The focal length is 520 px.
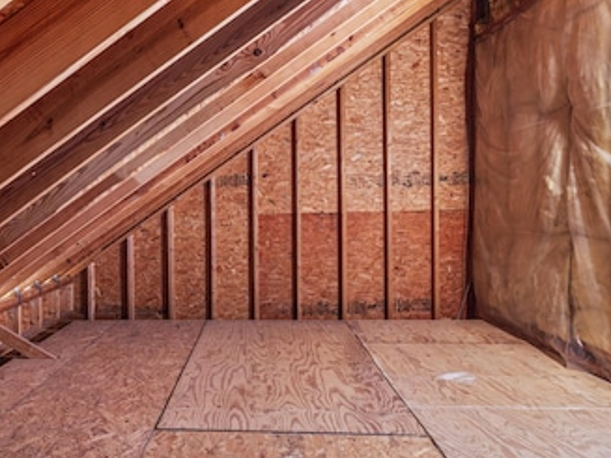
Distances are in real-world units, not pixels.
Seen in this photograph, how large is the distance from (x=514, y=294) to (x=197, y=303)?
304 centimetres

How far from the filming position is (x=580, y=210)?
3.98 meters

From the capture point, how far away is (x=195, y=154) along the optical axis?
4130mm

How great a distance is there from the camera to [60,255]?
4040 mm

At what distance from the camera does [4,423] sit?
103 inches

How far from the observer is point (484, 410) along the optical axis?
318 centimetres

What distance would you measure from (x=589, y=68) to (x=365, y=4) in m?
1.59

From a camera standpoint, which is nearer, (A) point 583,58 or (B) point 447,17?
(A) point 583,58

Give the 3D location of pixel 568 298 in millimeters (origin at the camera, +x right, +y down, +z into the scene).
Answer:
(1772, 472, 4198)

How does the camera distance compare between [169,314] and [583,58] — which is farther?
[169,314]

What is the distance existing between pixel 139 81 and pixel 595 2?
321 centimetres

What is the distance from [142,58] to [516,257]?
4.02 m

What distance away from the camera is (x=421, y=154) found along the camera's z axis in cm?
583

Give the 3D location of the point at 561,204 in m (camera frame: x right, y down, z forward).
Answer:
(1.76, -0.19, 4.24)

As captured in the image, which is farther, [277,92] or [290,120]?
[290,120]

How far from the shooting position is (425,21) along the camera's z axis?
5645mm

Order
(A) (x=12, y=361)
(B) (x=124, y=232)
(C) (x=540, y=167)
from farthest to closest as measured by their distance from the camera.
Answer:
(B) (x=124, y=232) > (C) (x=540, y=167) > (A) (x=12, y=361)

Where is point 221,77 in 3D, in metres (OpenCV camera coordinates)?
(-0.41, -0.72, 2.40)

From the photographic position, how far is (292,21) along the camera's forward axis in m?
2.41

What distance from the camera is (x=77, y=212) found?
2.88 m

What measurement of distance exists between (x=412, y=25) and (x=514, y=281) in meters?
2.67

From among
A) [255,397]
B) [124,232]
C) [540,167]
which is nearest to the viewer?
[255,397]

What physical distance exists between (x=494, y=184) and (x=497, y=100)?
30.0 inches
